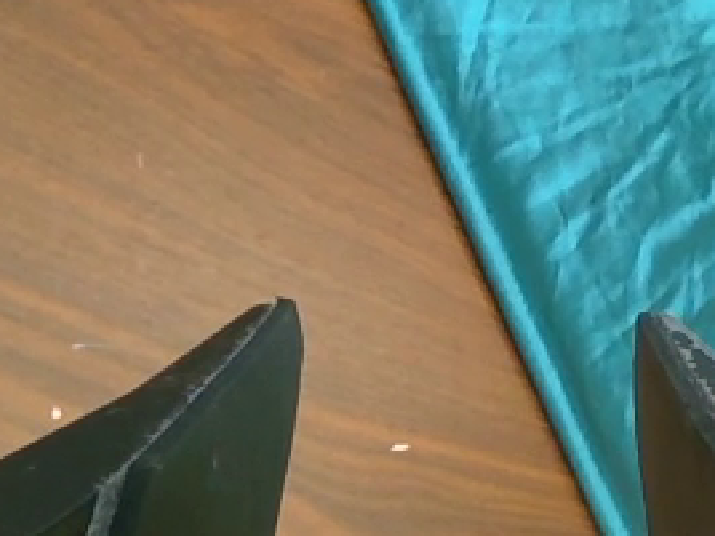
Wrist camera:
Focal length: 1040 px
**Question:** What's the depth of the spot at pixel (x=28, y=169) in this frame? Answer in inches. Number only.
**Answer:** 16.7

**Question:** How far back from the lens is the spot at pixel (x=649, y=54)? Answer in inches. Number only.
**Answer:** 22.2

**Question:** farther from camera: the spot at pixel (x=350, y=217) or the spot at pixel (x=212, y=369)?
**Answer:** spot at pixel (x=350, y=217)

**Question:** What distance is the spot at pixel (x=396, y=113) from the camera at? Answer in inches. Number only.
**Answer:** 19.5

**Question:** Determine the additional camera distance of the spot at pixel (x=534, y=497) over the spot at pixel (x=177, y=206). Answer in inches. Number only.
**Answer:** 2.9

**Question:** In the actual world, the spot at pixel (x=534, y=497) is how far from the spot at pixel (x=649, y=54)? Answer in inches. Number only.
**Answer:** 9.8

